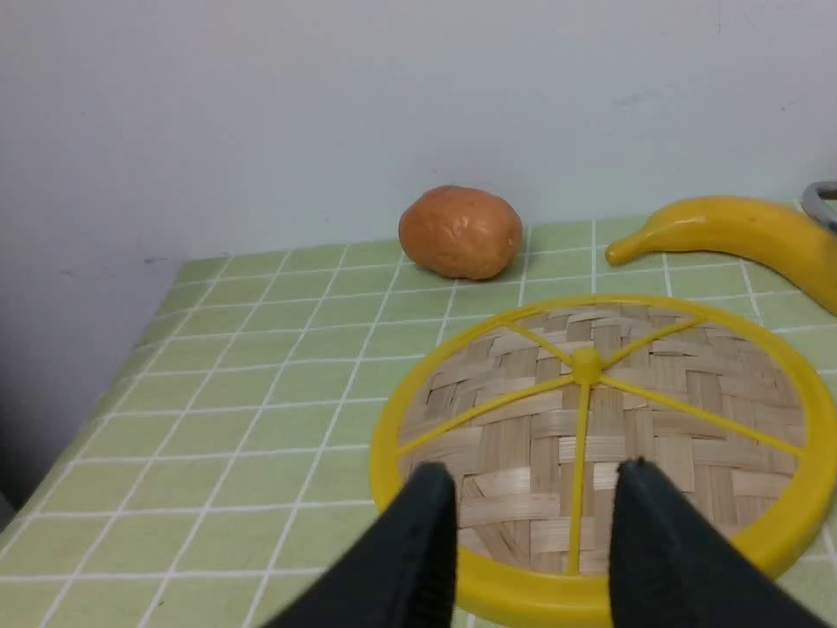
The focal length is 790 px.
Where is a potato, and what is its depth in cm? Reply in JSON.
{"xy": [461, 225], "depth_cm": 51.2}
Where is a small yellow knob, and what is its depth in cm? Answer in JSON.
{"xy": [585, 356], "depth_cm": 37.5}
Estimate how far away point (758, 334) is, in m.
0.41
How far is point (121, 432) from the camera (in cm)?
45.4
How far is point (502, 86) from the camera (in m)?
0.54
